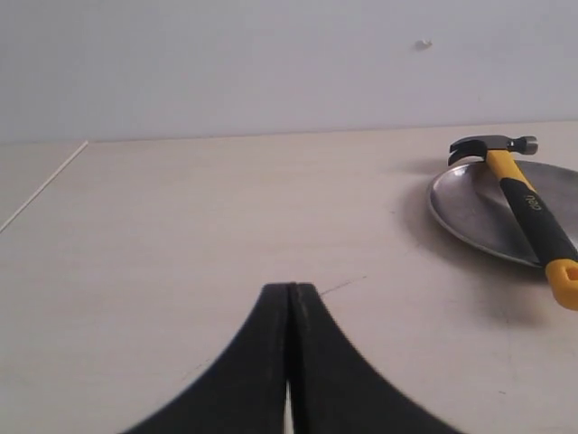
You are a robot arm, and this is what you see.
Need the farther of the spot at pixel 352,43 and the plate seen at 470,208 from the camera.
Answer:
spot at pixel 352,43
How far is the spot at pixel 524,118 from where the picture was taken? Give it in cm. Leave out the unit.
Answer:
67.5
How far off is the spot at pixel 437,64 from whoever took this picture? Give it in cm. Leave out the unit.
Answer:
63.2
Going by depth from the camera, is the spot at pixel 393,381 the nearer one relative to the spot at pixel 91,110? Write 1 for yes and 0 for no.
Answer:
1
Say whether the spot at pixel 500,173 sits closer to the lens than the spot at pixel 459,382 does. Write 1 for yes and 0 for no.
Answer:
0
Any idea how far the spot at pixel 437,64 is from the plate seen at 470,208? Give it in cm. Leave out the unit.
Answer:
25.0
